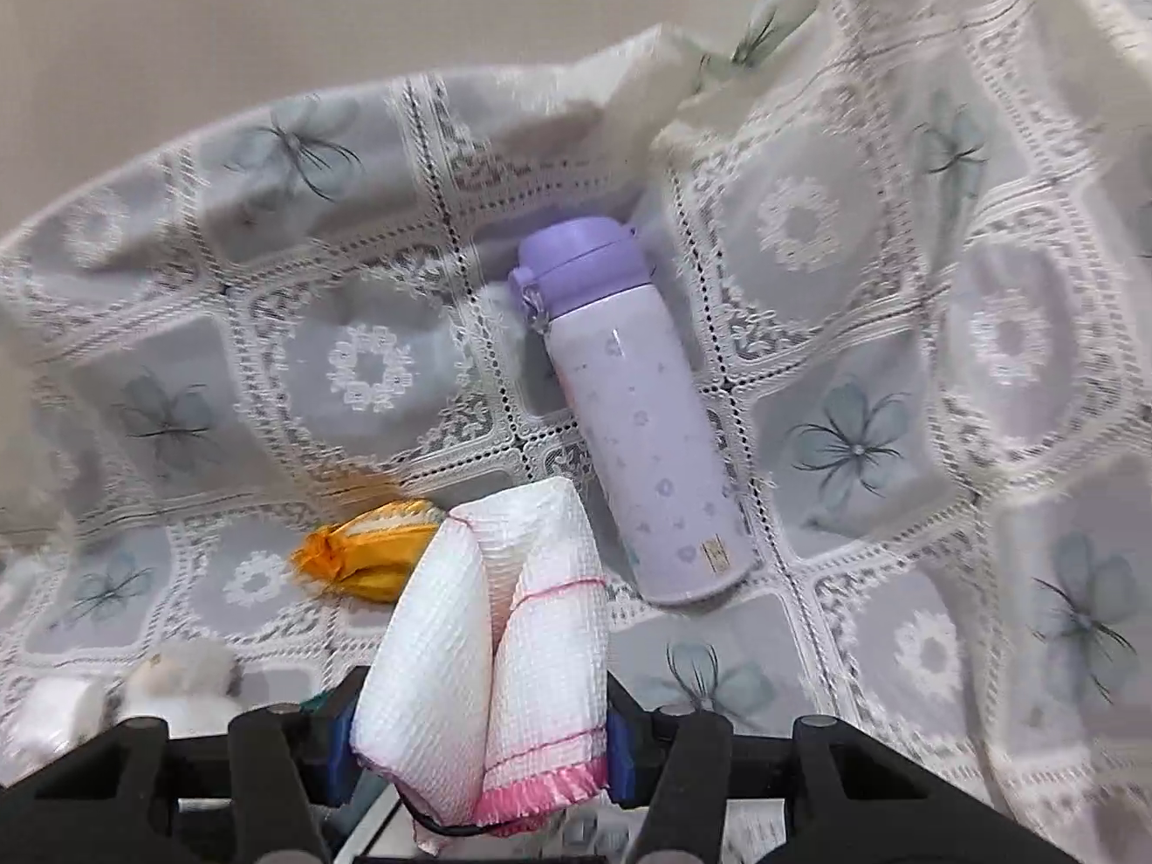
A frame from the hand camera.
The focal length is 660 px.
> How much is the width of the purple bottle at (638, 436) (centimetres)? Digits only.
5.8
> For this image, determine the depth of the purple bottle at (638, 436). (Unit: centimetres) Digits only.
29.1
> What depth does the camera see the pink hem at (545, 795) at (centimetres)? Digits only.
10.7
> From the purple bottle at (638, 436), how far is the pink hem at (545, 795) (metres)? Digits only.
0.212
